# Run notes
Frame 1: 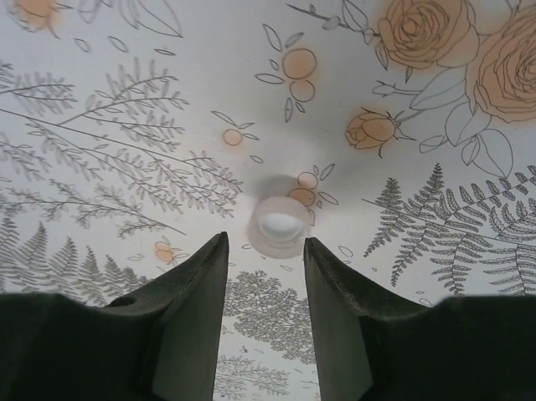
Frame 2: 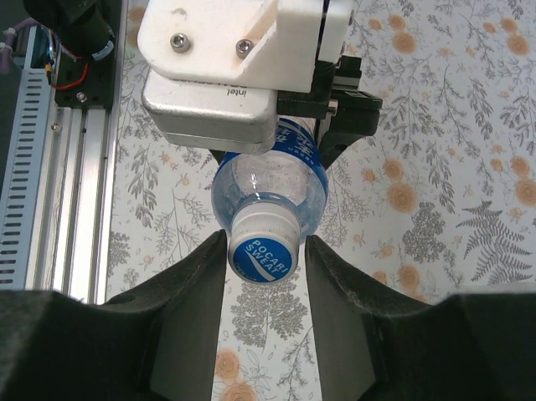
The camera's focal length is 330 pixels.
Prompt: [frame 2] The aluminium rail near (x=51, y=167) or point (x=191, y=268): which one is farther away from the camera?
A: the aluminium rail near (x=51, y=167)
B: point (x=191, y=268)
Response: A

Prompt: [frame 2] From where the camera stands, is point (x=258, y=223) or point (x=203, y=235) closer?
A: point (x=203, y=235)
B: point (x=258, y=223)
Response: B

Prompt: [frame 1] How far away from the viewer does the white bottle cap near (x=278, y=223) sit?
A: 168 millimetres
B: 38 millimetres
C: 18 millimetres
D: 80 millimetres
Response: A

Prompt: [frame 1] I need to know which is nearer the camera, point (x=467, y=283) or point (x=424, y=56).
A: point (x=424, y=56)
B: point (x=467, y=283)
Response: A

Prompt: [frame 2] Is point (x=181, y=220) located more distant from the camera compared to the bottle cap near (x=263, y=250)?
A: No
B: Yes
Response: B

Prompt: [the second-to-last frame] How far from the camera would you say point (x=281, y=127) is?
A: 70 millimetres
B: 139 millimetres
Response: B

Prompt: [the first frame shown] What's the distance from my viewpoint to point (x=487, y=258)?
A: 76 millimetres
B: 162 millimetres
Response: B

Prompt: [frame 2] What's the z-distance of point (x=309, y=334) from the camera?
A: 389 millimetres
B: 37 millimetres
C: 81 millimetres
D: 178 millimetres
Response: A

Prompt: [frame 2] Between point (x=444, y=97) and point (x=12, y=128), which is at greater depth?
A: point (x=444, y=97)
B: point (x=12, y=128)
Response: A

